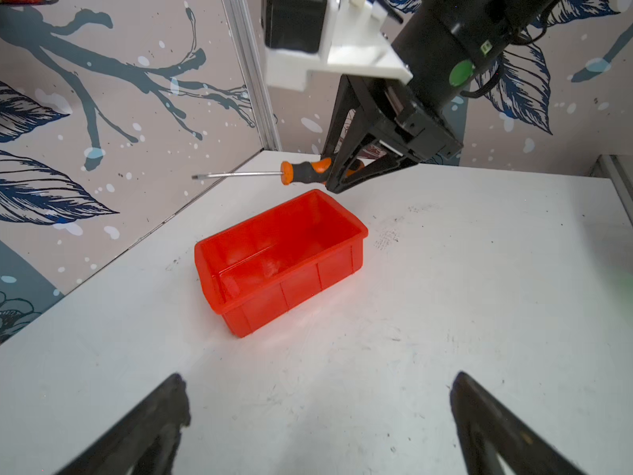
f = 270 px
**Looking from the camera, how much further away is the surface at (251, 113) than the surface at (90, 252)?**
25.5cm

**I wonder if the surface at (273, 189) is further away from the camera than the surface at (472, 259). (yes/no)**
yes

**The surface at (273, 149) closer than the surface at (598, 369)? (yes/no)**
no

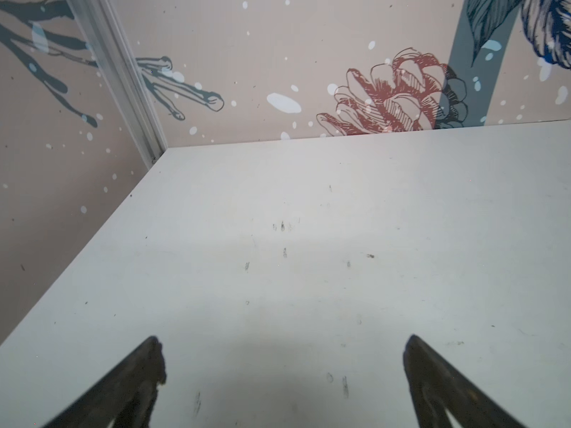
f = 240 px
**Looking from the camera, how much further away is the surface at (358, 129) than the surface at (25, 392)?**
29.1cm

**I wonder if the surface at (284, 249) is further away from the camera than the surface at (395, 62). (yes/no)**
no

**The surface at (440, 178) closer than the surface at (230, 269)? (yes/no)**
no

